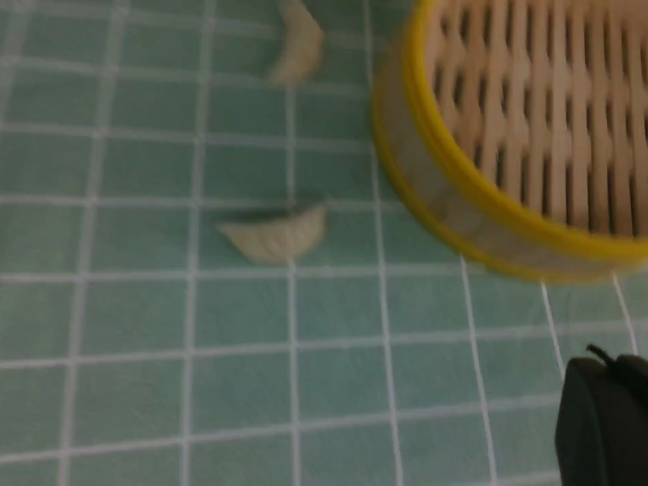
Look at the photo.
distance from the steamer seen at (541, 233) to the point at (389, 185)?
approx. 3.9 inches

The steamer seen at (541, 233): less than 5 inches from camera? Write 1 for yes and 0 for no.
0

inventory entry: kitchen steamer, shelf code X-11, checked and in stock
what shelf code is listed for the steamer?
X-11

The point at (550, 362) is how far from the camera?
approx. 13.6 inches

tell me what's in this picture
a blurry view of two pale dumplings and a yellow-rimmed steamer with wooden slats on a green surface with white grid lines, with a dark gripper part at the bottom right.

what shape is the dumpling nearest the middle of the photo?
it's shaped roughly like a half-moon.

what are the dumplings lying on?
a green surface with white grid lines

What's the camera's distance to the point at (389, 185)?
approx. 14.2 inches

